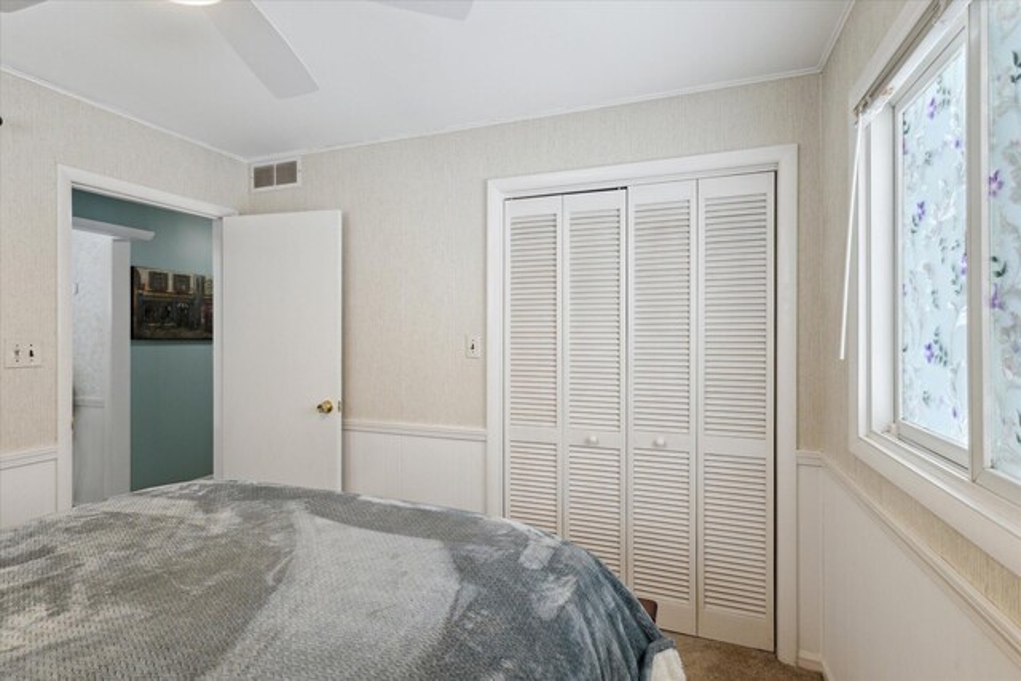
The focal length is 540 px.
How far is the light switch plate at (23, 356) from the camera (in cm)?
220.1
